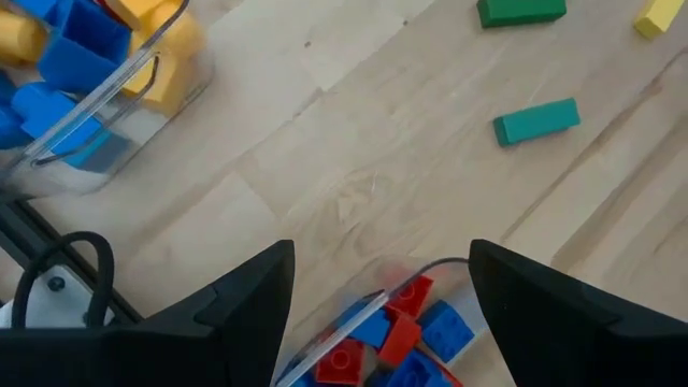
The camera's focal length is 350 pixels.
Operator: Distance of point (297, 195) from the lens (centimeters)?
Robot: 27 cm or so.
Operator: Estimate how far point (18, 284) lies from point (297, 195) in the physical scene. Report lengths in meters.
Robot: Somewhere around 0.18 m.
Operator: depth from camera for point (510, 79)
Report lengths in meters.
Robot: I'd say 0.30 m.
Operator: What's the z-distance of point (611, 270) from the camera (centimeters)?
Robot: Point (611, 270) sits about 32 cm away.
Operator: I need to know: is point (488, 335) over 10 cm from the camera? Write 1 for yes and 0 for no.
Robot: 1
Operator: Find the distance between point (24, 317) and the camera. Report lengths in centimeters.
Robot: Somewhere near 21 cm.
